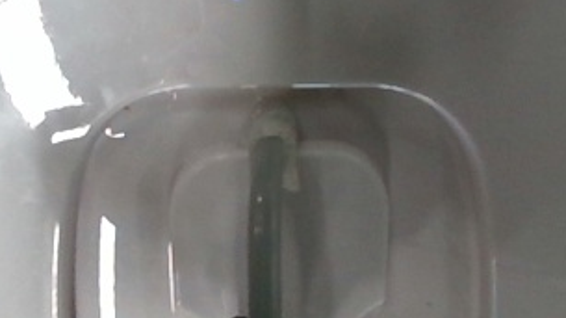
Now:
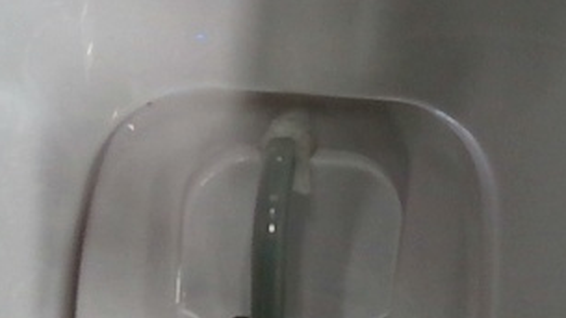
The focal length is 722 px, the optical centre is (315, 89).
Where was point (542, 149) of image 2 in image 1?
[538, 102]
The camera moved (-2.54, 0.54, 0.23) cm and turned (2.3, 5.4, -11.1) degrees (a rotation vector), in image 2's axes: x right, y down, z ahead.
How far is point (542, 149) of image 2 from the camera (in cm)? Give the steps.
In image 1: (538, 102)
Lens distortion: small
With the camera's turn undone = (538, 102) rotated by (-2.3, -5.4, 11.1) degrees = (457, 166)
Parallax in x = 457 − 542 = -85 px
Pixels from centre = 457 − 315 = 142 px
Depth = (focal length × move right − pixels from centre × move ahead) ÷ parallax = (722 × (-2.54) − 142 × 0.23) ÷ (-85) = (-1833.88 − 32.66) ÷ (-85) = -1866.54 ÷ (-85) = 22.0 cm
